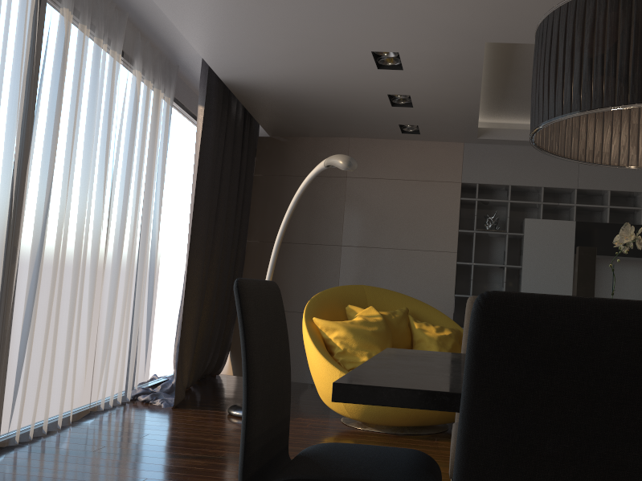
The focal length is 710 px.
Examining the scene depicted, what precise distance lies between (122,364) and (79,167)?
1.60 meters

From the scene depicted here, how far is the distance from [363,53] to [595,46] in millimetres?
3114

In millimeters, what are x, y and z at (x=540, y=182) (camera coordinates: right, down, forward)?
(2153, -569, 6760)

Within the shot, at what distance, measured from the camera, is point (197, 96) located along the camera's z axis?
682cm

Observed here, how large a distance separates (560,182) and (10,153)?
4935 millimetres

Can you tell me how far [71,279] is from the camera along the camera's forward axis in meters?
4.43

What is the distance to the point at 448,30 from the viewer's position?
4071 mm

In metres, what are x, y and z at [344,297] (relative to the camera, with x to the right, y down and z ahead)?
(0.19, 0.45, 5.54)

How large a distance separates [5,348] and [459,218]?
4.36 meters

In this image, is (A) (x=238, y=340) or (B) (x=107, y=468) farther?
(A) (x=238, y=340)

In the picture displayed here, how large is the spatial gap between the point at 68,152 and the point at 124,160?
870mm

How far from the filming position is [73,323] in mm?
4430

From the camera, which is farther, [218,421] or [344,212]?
[344,212]

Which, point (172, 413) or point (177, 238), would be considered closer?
point (172, 413)

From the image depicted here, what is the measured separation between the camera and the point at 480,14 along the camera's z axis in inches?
149

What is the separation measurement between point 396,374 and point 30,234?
9.42 ft

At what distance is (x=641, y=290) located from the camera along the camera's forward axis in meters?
6.84

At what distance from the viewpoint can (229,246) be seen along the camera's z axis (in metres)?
6.68

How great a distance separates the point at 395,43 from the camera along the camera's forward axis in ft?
14.3

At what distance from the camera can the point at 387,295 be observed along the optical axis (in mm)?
5781

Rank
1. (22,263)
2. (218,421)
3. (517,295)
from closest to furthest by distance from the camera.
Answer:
1. (517,295)
2. (22,263)
3. (218,421)

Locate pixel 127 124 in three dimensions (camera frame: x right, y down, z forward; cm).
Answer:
(-134, -82, 512)

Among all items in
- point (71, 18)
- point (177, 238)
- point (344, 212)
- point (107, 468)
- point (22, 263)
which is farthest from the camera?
point (344, 212)
